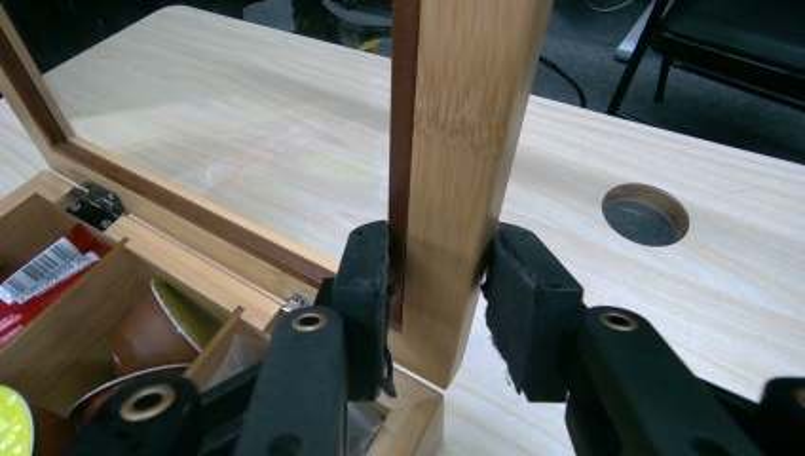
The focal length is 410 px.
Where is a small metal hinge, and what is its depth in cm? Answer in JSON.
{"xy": [95, 206], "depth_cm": 19.5}
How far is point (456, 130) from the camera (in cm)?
7.2
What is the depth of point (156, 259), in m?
0.170
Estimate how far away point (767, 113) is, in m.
1.175
